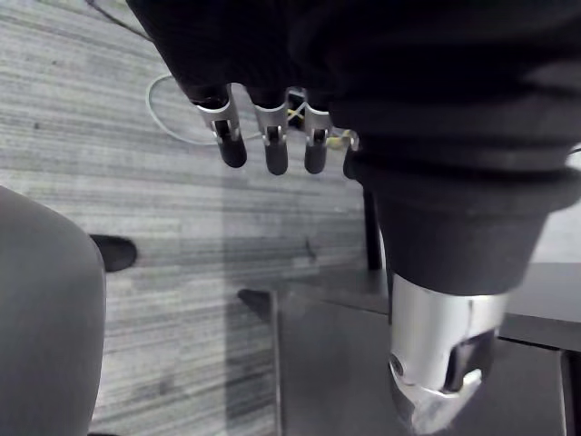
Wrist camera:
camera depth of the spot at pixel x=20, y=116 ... 18.1in
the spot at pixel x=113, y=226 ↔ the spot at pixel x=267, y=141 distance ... 18.9in
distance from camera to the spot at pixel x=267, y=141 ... 6.6in
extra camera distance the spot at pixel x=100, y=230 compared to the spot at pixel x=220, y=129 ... 14.3in
